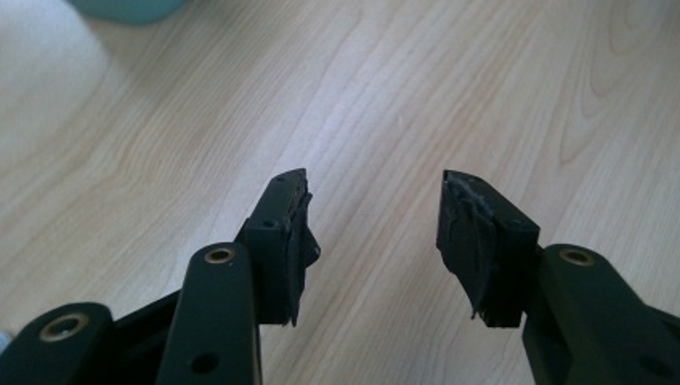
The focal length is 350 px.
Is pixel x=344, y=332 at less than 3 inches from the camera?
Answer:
No
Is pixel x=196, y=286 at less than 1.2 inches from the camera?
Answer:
No
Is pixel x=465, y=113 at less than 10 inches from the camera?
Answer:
Yes
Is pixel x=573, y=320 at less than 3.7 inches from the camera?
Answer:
Yes
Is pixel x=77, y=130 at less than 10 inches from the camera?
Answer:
Yes
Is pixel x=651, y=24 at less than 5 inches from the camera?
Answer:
No
